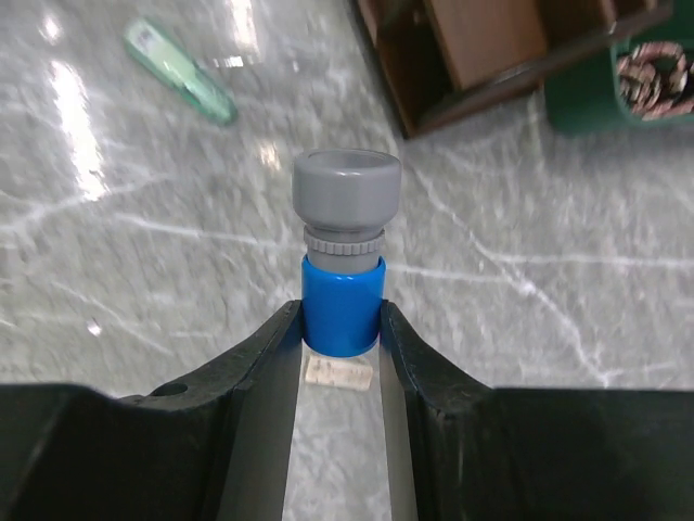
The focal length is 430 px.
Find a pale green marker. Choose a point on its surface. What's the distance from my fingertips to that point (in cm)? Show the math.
Where the fingertips would meet: at (339, 311), depth ≈ 14.9 cm
Pale green marker: at (148, 42), depth ≈ 29.1 cm
Ahead = object depth - fingertip depth = 29.1 - 14.9 = 14.2 cm
Right of the fingertips ≈ -13.7 cm
Down from the fingertips ≈ -16.7 cm
Straight-line distance = √(ahead² + right² + down²) = √(14.2² + (-13.7)² + (-16.7)²) = 25.8 cm
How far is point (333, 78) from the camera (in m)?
0.342
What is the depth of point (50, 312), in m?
0.292
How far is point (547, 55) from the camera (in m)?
0.261
